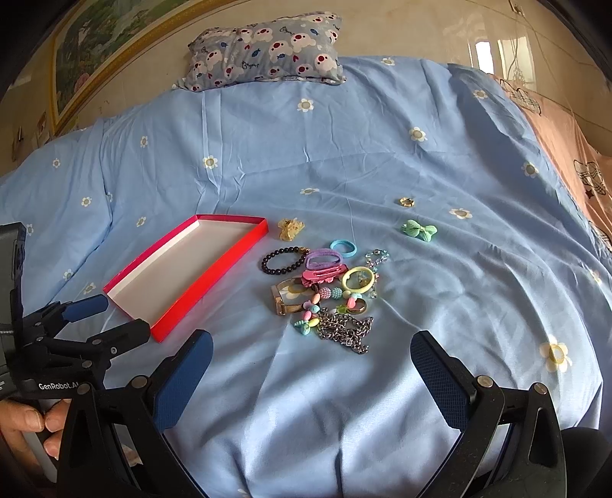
Operator: What's the distance from my viewpoint to the spot at (359, 434), in inches? Round it. Number only.
Robot: 5
Operator: How much extra depth does the spot at (354, 386) have over the spot at (173, 407), in inches? Round it. Number only.
Robot: 4
Operator: Say the depth of the spot at (217, 148). Give it in inches. Round it. Number only.
Robot: 24
Operator: What's the 3D distance the spot at (354, 386) to the spot at (217, 148), in inches? Round it. Number only.
Robot: 27
Operator: Can you tell how far the spot at (266, 438) is from the camera, in inches? Round it. Number only.
Robot: 6
